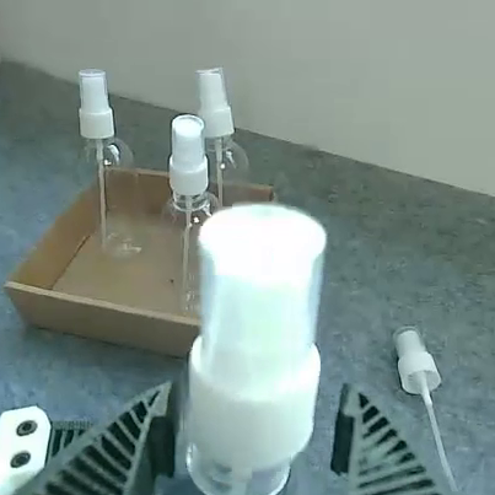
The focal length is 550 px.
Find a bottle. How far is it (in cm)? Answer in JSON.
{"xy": [120, 208], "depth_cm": 42.9}
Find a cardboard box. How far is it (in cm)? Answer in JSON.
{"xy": [96, 310], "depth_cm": 35.7}
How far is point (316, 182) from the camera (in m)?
0.493
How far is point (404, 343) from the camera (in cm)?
35.0
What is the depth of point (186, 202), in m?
0.321
